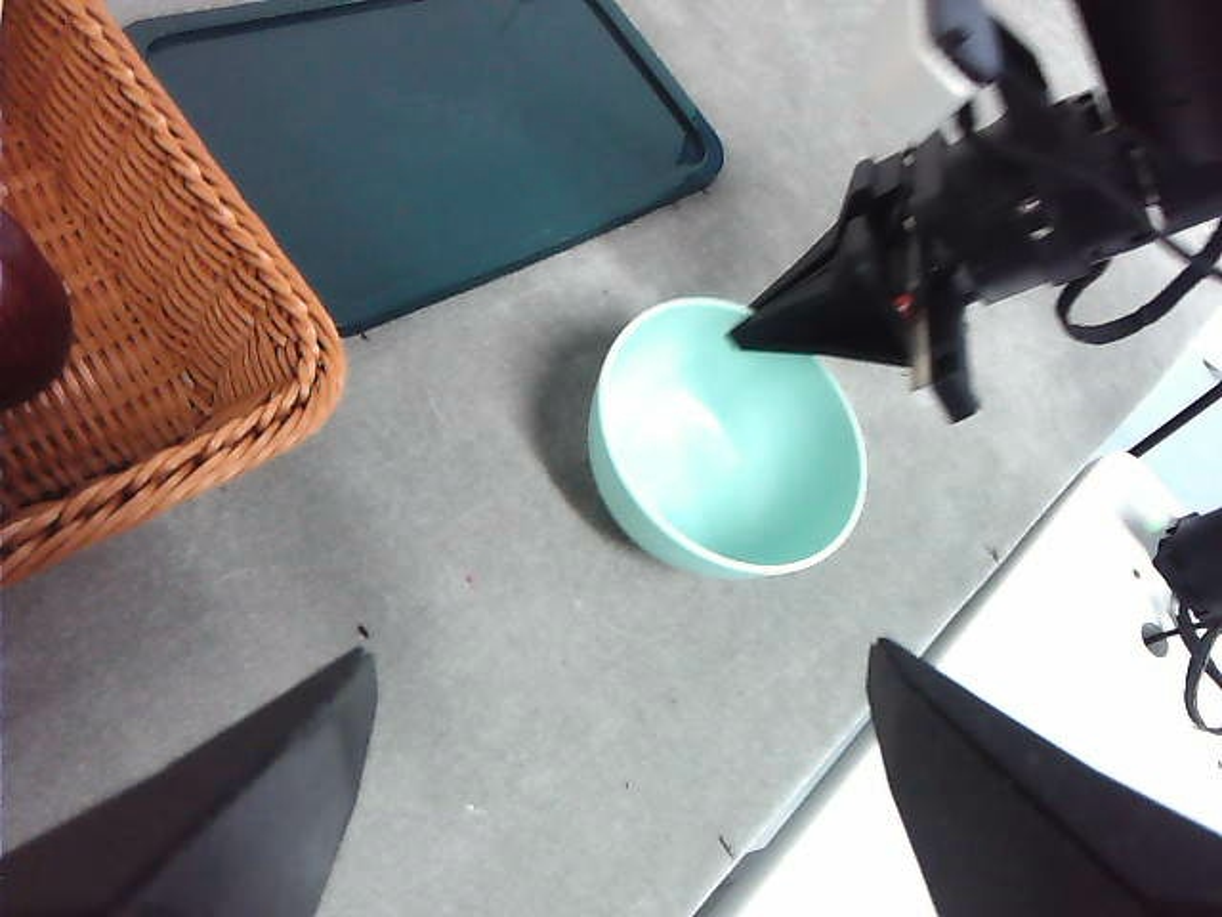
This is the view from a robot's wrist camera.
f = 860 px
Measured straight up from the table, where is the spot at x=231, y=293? Its height is 4.8 cm.
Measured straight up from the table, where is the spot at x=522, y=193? Its height is 0.0 cm.
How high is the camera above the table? The camera is at 31.9 cm.
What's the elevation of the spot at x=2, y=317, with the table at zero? It's 6.2 cm up.
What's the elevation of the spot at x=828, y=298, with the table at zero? Its height is 9.4 cm.
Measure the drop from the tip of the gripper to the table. The drop is 20.6 cm.
